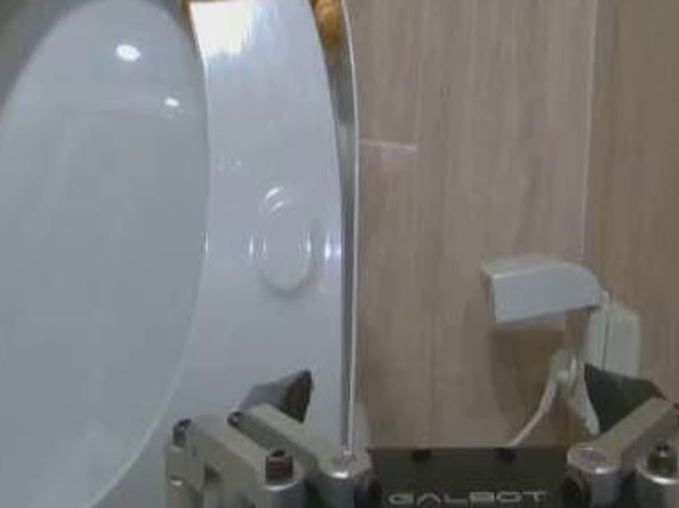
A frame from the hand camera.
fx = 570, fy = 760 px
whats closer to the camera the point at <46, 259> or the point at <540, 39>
The point at <46, 259>
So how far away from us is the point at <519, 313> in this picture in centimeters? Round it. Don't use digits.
Fifty-eight centimetres
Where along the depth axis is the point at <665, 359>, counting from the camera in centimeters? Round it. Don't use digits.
Fifty-two centimetres
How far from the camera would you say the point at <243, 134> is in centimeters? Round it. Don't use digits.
Thirty-five centimetres
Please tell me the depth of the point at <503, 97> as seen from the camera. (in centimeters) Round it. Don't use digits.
Sixty-seven centimetres
